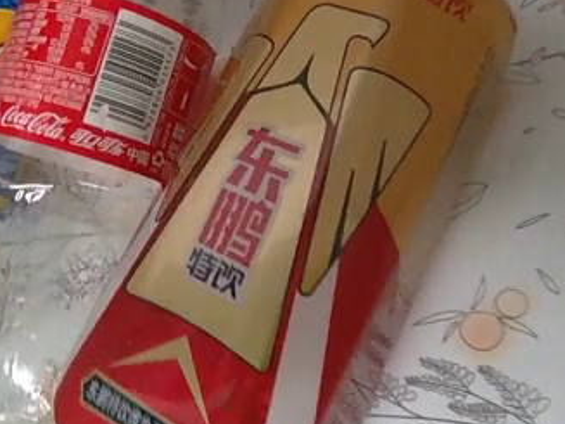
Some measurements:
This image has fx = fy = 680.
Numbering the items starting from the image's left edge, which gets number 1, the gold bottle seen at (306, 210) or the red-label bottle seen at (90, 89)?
the red-label bottle
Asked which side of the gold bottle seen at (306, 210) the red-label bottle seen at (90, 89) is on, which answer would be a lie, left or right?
right
